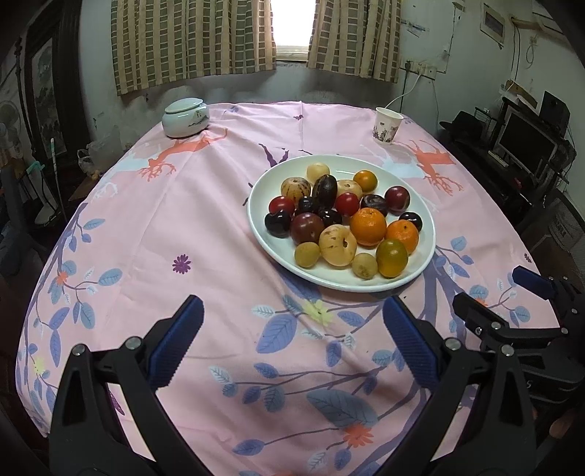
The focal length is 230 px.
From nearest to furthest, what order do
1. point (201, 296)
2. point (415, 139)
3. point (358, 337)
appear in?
point (358, 337) → point (201, 296) → point (415, 139)

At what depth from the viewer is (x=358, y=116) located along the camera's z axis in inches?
24.30

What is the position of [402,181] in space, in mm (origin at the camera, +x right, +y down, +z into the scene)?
(180, -83, 332)

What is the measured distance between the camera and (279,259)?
0.22 meters

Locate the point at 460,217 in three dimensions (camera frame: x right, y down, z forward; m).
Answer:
(0.304, -0.027, 0.324)

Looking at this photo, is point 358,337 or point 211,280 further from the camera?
point 211,280

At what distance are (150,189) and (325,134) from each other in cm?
41.5

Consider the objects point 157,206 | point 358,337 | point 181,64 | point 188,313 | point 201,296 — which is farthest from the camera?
point 181,64

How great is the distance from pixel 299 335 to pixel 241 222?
0.17 m

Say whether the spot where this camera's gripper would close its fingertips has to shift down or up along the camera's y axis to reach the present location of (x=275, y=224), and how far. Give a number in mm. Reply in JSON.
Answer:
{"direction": "up", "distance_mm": 44}

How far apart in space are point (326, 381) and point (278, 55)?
1.25 metres

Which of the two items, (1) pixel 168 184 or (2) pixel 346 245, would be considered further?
(1) pixel 168 184

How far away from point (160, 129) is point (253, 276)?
576mm

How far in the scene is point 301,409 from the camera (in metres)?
0.15

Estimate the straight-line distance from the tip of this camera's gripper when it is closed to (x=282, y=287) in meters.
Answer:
0.10

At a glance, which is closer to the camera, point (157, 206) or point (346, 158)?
point (157, 206)

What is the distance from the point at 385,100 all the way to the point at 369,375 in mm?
1320

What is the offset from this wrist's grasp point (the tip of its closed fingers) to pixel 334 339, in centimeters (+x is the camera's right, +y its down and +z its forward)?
(4.1, 6.9, 6.7)

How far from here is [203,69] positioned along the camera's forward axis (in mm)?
811

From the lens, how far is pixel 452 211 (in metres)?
0.33

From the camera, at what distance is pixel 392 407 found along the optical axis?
14.5cm

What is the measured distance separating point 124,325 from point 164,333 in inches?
7.30

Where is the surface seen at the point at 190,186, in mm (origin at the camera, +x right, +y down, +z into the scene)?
(-173, -77, 350)

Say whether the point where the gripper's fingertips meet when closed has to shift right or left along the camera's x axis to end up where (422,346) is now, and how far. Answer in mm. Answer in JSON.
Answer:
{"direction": "right", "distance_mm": 51}

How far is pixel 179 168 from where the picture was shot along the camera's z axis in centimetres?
39.2

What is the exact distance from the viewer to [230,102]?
104.7cm

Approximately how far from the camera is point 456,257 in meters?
0.27
